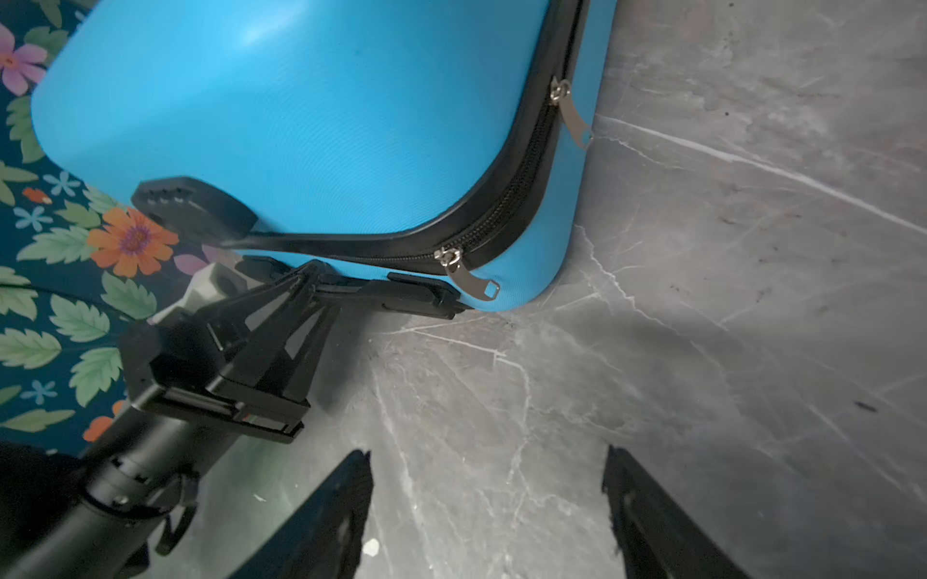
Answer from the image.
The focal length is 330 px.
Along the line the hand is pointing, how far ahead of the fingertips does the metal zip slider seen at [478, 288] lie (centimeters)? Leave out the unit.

9.0

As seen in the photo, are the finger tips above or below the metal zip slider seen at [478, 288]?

below

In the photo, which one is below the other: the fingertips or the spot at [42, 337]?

the fingertips

